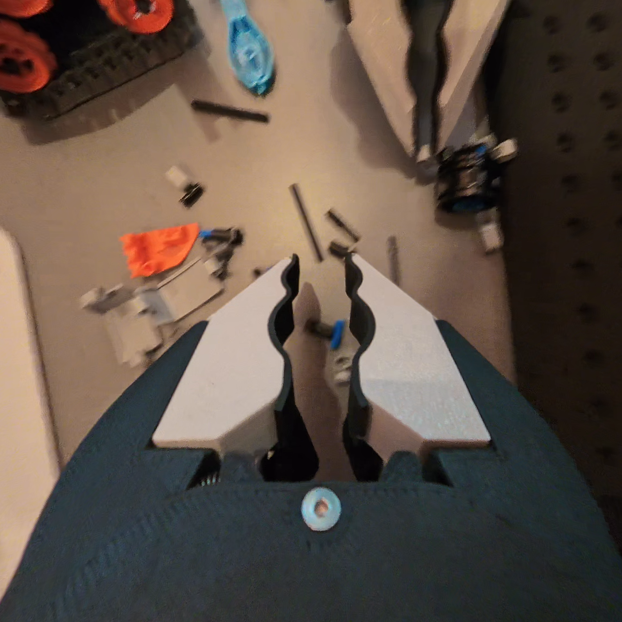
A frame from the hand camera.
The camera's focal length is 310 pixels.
<question>Which of the spot at pixel (x=309, y=127) or the spot at pixel (x=386, y=384) is the shorter distance from the camera?</question>
<answer>the spot at pixel (x=386, y=384)</answer>
<question>Which of the spot at pixel (x=38, y=475) or the spot at pixel (x=440, y=388) is the shorter distance from the camera?</question>
<answer>the spot at pixel (x=440, y=388)</answer>
<question>Which of the spot at pixel (x=150, y=305) or the spot at pixel (x=74, y=105) is the shorter distance from the camera?</question>
<answer>the spot at pixel (x=150, y=305)</answer>
<question>distance camera the spot at pixel (x=492, y=265)
Give it in inches. Write numbers in words.</question>
<answer>seven inches</answer>
<question>How far would I have to move to get from the spot at pixel (x=38, y=475) to the spot at pixel (x=74, y=105) in a straight line (inches)? Write numbers in words.</question>
<answer>nine inches</answer>
